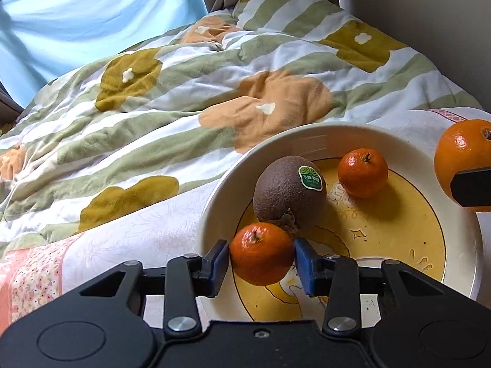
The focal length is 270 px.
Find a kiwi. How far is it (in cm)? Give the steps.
Pixel: (291, 190)
Endpoints: (258, 179), (323, 206)
Apparent size = sqrt((323 - 258)^2 + (206 - 179)^2) = 70 px
Physical size ≈ 4.8 cm
Depth = focal length * physical size / apparent size = 270 * 4.8 / 70 = 18.5 cm
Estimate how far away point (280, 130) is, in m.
0.515
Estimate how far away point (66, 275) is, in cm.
21.2
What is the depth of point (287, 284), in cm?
17.8
